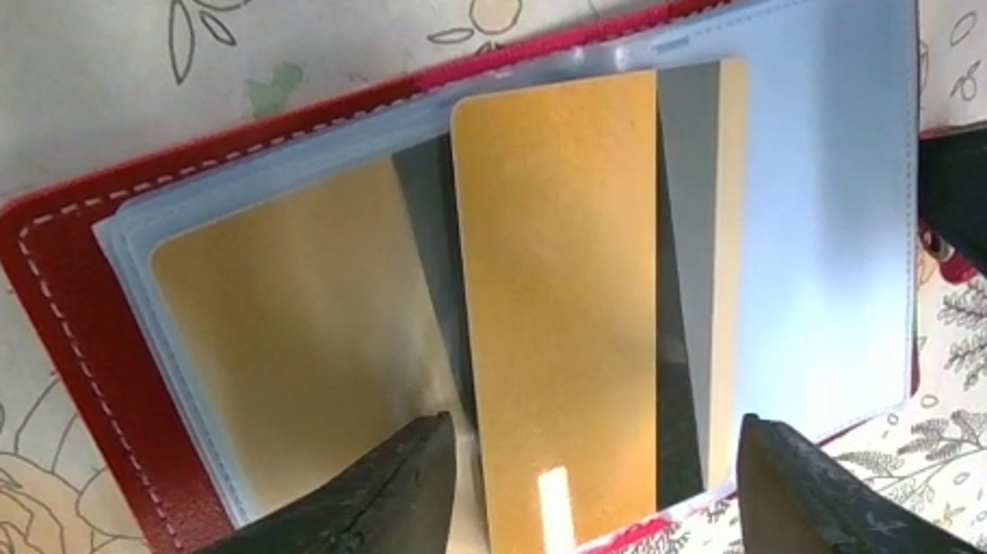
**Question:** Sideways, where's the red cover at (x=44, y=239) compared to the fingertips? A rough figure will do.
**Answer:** left 68 mm

